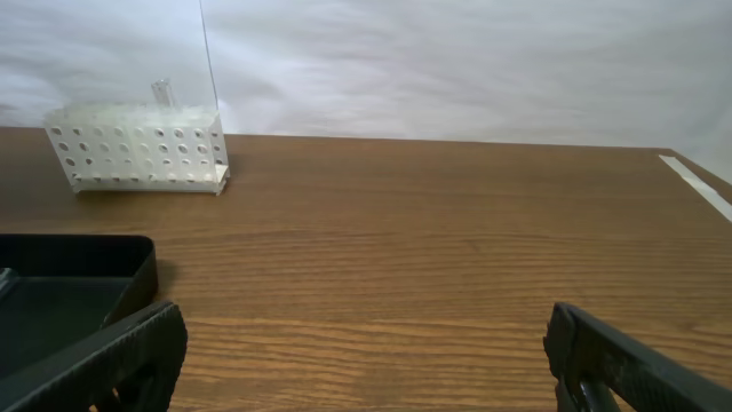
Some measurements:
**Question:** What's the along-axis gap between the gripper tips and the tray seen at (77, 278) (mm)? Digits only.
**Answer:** 185

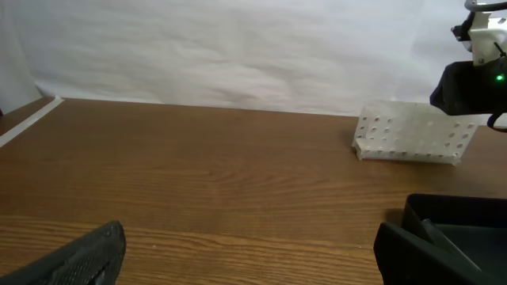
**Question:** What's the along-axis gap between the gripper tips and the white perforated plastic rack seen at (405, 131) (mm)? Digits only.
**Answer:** 347

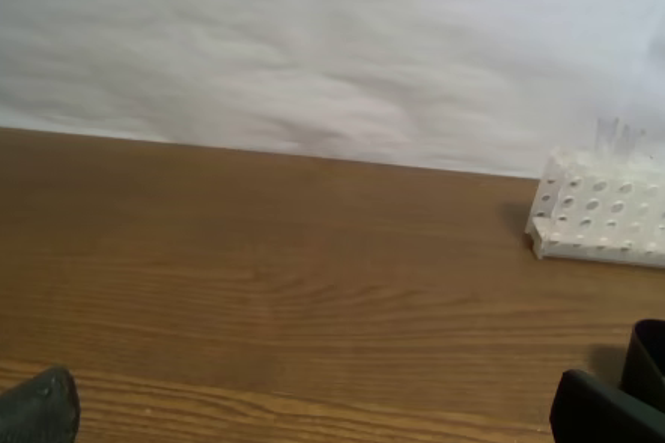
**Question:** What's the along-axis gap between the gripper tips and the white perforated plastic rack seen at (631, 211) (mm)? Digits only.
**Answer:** 337

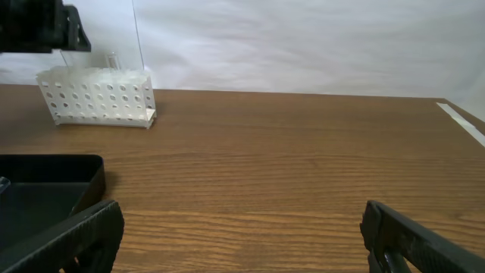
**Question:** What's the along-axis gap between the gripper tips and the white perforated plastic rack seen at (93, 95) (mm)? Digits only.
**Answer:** 336

